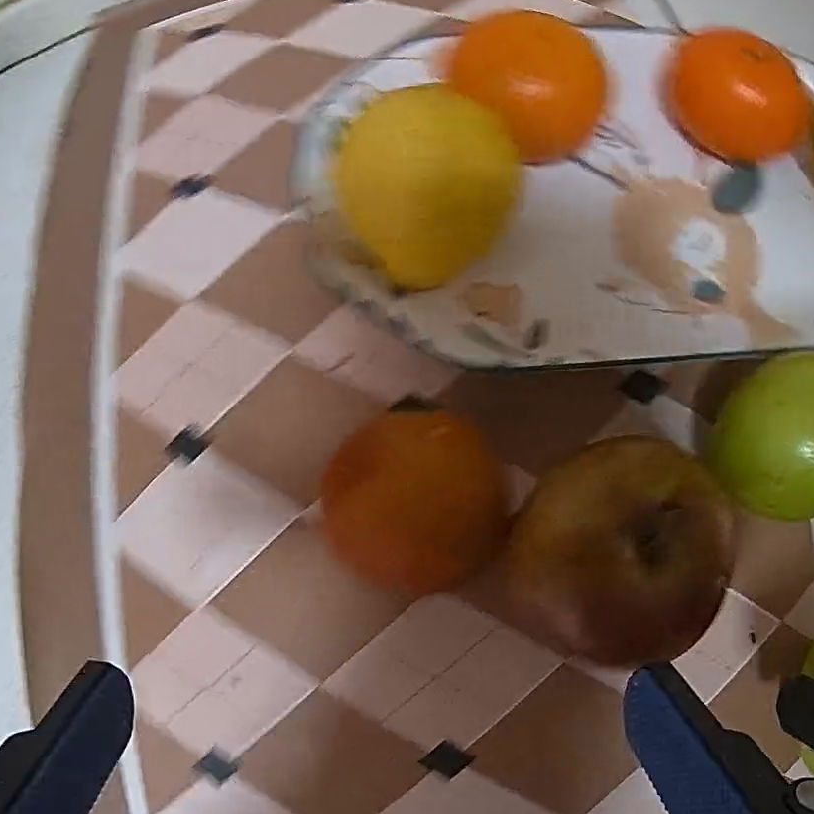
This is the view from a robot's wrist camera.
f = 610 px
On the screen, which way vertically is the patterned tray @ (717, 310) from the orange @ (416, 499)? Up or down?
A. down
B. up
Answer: B.
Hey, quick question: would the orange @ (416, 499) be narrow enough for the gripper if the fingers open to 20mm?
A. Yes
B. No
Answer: B.
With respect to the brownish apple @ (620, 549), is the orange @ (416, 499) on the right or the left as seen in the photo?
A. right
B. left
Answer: B.
